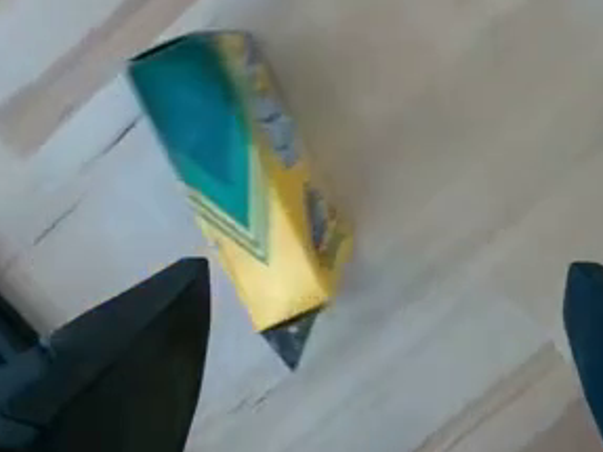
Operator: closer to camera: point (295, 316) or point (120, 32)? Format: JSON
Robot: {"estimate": "point (295, 316)"}
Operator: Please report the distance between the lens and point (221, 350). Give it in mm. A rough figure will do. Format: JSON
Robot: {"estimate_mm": 314}
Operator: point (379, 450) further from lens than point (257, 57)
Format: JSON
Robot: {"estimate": true}
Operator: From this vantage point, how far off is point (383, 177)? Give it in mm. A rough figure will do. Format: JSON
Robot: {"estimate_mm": 292}
